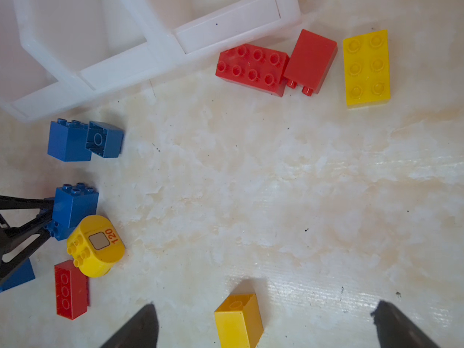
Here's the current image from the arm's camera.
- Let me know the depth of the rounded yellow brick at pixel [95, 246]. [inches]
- 11.3 inches.
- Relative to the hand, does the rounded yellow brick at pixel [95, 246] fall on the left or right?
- Left.
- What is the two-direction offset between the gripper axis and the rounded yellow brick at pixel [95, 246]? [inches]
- Left by 7.7 inches and down by 4.1 inches.
